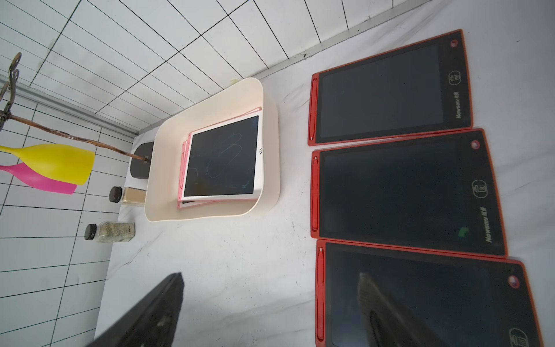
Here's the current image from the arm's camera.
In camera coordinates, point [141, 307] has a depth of 72 millimeters.
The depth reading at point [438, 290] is 230 millimeters.
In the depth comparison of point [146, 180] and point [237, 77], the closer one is point [237, 77].
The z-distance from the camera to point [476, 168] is 236 millimeters.
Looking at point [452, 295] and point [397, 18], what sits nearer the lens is point [452, 295].
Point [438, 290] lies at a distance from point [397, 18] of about 389 millimeters.
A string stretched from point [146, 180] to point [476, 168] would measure 814 millimeters.
